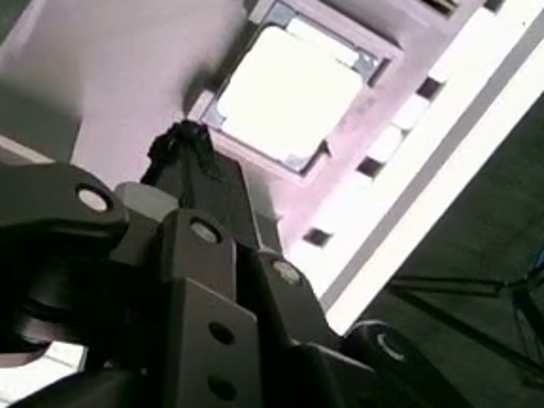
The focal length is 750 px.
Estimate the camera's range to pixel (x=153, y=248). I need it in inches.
4.7 inches.
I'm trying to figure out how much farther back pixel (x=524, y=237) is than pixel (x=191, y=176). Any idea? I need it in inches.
48.7 inches.
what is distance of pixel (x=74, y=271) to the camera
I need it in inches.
4.3 inches.
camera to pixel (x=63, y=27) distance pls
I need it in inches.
10.9 inches.
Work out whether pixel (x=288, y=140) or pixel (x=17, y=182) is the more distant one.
Pixel (x=288, y=140).
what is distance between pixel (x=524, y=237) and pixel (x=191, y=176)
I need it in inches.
51.9 inches.
